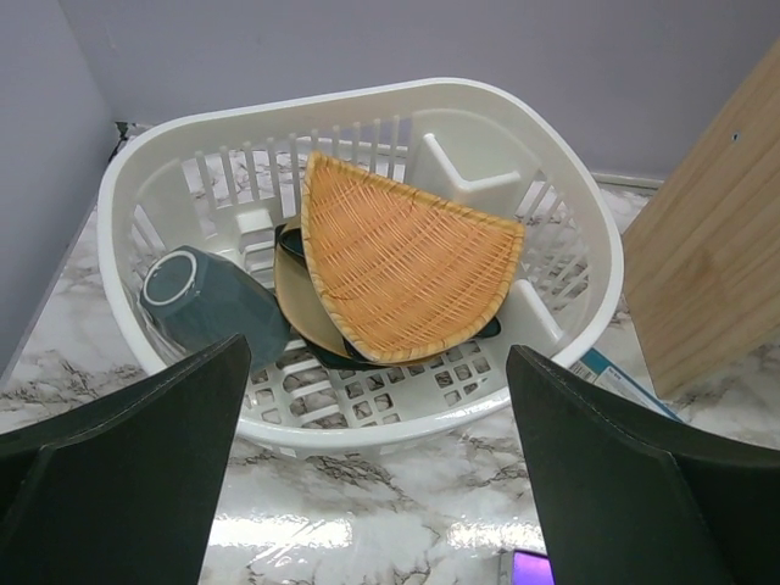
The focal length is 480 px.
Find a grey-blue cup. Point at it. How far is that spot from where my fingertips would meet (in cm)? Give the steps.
Where the fingertips would meet: pixel (372, 358), depth ≈ 14.9 cm
Grey-blue cup: pixel (201, 301), depth ≈ 34.8 cm
Forward = object depth - fingertip depth = 34.8 - 14.9 = 19.9 cm
Right of the fingertips ≈ -13.4 cm
Down from the fingertips ≈ -1.6 cm
Total distance = √(forward² + right² + down²) = √(19.9² + (-13.4)² + (-1.6)²) = 24.0 cm
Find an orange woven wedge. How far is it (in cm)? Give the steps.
Pixel: (412, 268)
Opposite edges: (303, 242), (497, 309)
Size in pixels = √((497 - 303)² + (309 - 242)²) = 205 px
True size ≈ 18.3 cm
Distance = focal length × true size / size in pixels = 480 × 18.3 / 205 = 42.8 cm
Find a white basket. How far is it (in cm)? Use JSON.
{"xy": [207, 182], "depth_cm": 45.3}
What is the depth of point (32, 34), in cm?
48.7
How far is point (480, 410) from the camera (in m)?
0.302
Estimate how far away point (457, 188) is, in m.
0.490
